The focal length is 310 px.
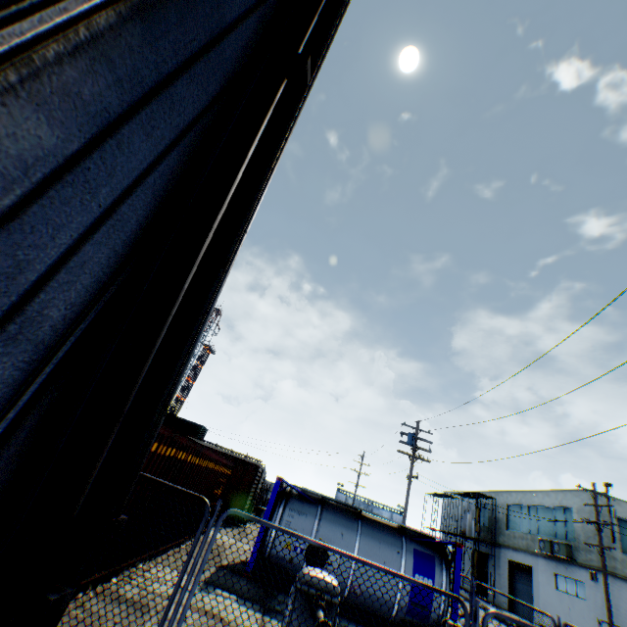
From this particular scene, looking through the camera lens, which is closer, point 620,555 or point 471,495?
point 620,555

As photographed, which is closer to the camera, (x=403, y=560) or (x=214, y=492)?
(x=403, y=560)

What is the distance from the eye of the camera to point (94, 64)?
1.59m

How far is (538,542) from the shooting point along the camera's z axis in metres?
26.6

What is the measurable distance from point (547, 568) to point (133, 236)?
3828cm

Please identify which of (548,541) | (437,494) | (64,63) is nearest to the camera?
(64,63)

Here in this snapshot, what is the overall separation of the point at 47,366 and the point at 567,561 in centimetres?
3645

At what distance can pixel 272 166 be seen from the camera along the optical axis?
3.34 m

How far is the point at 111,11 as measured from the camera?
5.21 ft

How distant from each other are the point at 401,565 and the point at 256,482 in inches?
532

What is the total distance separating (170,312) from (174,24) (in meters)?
2.02

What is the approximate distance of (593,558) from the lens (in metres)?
22.4

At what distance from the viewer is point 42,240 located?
160 centimetres

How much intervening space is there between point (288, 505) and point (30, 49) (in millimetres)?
12801

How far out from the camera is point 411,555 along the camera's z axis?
35.3ft

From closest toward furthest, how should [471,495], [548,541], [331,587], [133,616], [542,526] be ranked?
[133,616] < [331,587] < [548,541] < [542,526] < [471,495]

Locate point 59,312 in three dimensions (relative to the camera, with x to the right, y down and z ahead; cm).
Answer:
(-148, -1, 182)

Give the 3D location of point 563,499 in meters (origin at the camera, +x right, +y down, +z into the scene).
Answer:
(21.02, 15.59, 26.33)

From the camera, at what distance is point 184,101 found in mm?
2299

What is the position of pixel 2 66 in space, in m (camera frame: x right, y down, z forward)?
(-1.23, -0.98, 1.24)

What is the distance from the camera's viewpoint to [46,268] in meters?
1.67

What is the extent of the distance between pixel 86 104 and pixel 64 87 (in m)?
0.13

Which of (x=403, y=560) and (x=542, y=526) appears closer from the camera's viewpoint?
(x=403, y=560)
